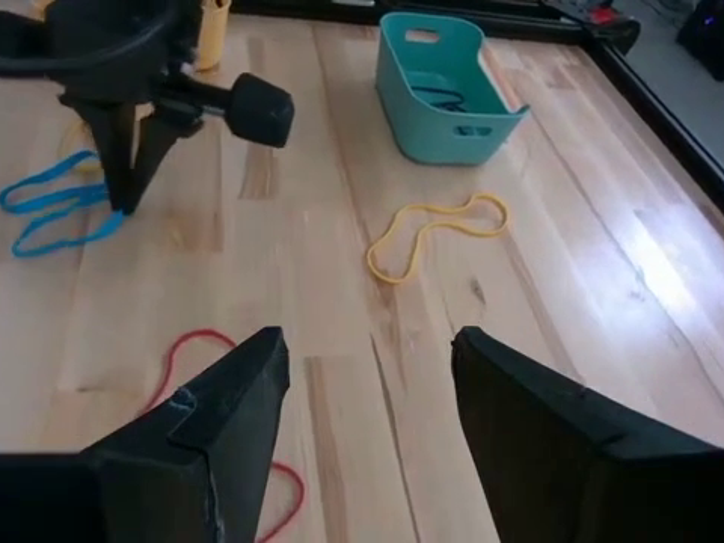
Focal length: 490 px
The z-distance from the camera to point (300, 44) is 50.1 centimetres.
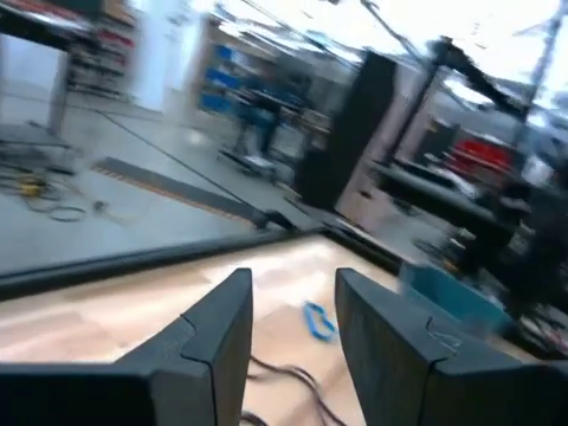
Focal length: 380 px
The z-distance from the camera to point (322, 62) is 488.6 centimetres.
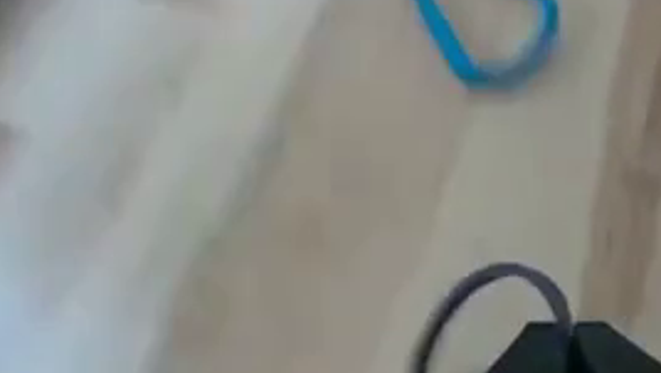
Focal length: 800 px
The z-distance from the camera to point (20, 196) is 25.2 centimetres.
